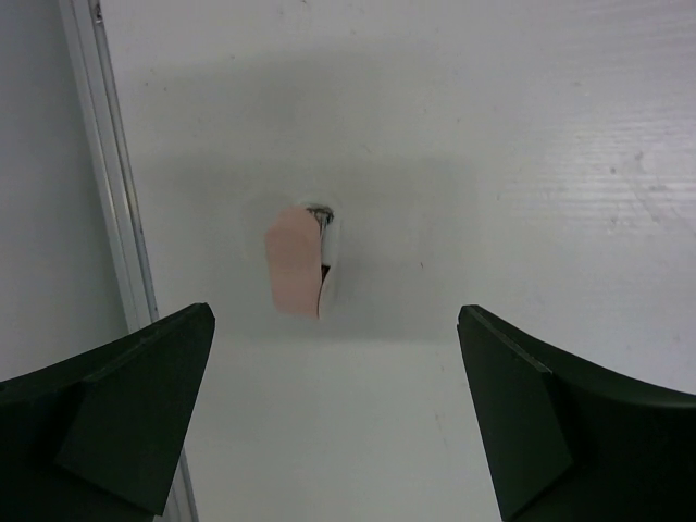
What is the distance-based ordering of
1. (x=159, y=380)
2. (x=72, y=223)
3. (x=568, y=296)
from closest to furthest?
(x=159, y=380), (x=568, y=296), (x=72, y=223)

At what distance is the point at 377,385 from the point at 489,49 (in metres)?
0.185

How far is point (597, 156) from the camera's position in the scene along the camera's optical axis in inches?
7.50

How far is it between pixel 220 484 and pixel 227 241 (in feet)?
0.601

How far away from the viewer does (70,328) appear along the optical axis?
0.329 metres

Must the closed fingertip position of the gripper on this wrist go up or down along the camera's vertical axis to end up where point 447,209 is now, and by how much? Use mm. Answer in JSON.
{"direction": "up", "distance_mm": 45}

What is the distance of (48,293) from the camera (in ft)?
1.028

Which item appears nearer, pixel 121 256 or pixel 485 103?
pixel 485 103

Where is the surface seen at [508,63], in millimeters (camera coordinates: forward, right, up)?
(189, 71, 91)

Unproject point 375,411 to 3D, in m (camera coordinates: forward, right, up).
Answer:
(0.256, 0.015, -0.087)

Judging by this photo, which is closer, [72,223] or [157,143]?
[157,143]

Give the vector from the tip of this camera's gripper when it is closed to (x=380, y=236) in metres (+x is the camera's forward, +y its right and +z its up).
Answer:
(0.077, 0.021, 0.032)

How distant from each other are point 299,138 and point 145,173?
0.101 metres

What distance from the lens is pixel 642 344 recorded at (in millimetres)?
208

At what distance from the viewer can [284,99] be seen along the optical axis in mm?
219

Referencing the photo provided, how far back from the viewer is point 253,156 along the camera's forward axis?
9.10 inches

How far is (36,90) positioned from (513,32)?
0.989 feet

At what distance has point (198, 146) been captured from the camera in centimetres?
23.8

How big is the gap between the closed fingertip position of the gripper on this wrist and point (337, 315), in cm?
9.6

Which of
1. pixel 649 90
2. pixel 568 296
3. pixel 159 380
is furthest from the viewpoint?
pixel 568 296

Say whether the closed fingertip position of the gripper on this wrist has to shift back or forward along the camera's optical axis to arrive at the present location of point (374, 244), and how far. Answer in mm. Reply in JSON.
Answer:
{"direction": "forward", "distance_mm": 78}

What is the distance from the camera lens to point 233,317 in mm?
263

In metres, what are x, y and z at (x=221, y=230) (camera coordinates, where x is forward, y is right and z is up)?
(0.248, -0.076, 0.022)

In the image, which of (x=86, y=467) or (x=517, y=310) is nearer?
(x=86, y=467)

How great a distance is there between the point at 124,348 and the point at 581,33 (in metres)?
0.209

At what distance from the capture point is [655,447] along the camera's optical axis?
54mm

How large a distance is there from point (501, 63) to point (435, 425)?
0.195m
